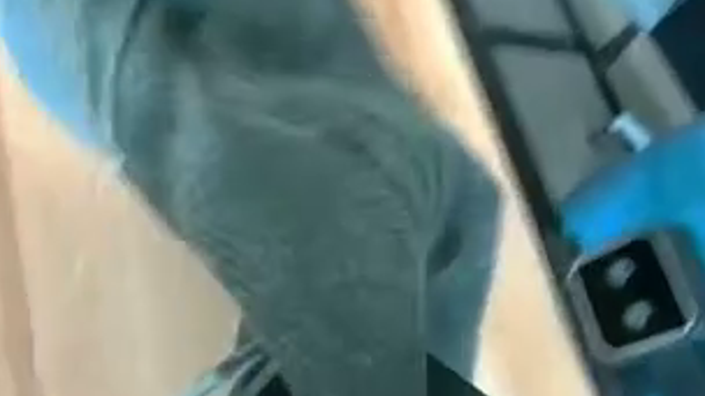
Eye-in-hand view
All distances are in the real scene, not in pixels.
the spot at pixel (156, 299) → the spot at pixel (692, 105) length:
2.38 metres
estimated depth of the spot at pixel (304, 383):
0.08 metres
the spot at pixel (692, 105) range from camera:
2.34 metres
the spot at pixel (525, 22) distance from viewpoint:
2.12 metres
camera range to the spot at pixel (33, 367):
0.21 metres
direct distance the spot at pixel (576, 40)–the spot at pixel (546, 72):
0.24 metres
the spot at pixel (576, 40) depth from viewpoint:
2.22 metres
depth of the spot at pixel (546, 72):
2.05 metres
